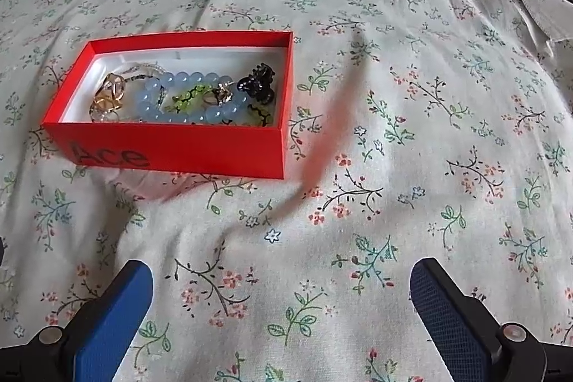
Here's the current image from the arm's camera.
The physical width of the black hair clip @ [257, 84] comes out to 23 millimetres.
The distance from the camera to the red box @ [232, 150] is 215 millimetres.
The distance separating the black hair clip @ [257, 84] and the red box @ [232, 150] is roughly 45 millimetres.
